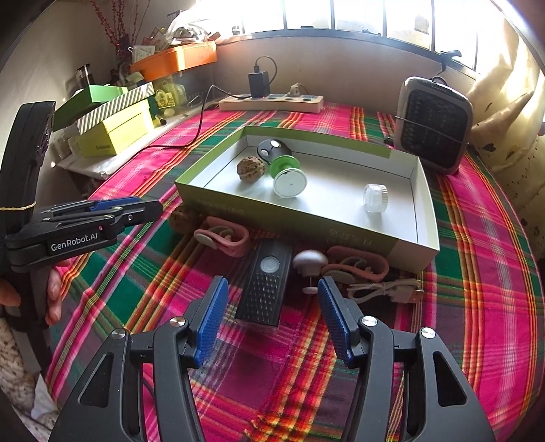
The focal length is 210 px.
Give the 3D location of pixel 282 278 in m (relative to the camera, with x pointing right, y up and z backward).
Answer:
(0.007, -0.033, -0.132)

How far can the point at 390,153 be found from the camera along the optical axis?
0.697 feet

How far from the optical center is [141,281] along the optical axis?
0.520ft

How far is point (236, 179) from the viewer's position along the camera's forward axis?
9.40 inches

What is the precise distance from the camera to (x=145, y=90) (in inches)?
14.41

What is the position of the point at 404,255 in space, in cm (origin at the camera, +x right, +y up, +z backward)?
(10.0, -2.1, -13.4)

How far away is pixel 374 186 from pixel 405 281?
0.093 meters

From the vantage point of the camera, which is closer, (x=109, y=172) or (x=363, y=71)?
(x=109, y=172)

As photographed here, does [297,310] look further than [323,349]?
Yes

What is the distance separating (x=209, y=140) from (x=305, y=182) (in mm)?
221

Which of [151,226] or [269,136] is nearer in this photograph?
[151,226]

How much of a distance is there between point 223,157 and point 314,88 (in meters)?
0.429

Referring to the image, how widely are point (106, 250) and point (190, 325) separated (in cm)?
19.2

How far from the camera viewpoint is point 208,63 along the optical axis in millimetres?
466

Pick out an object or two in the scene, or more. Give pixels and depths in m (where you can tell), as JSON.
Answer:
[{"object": "clear jar", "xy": [375, 198]}, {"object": "power strip", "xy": [272, 101], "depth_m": 0.412}, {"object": "walnut", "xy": [251, 168], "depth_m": 0.215}, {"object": "open green box", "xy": [402, 243], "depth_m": 0.127}, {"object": "white mushroom knob", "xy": [309, 263], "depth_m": 0.138}, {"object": "green spool", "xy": [286, 175], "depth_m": 0.191}]

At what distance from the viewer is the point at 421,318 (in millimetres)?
118

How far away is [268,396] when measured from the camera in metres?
0.098

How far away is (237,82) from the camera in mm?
553
